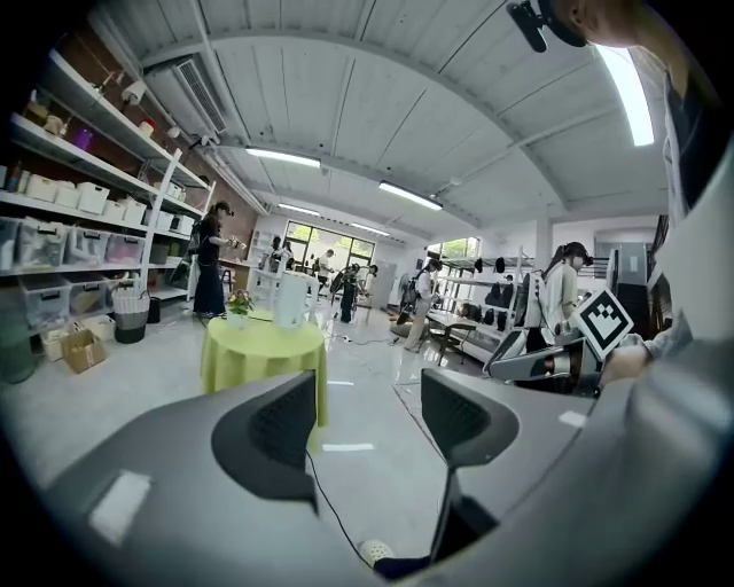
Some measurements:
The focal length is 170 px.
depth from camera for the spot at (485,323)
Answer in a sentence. It's roughly 242 centimetres from the lens.
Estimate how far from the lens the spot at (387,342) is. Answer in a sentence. It's roughly 281 centimetres from the lens.
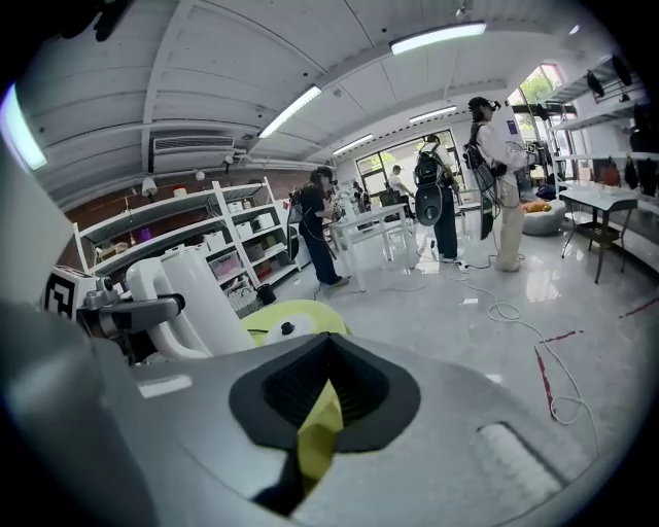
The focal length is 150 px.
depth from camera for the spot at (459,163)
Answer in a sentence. It's roughly 338 centimetres from the lens.
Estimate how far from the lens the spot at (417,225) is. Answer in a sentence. It's roughly 333 centimetres from the lens.
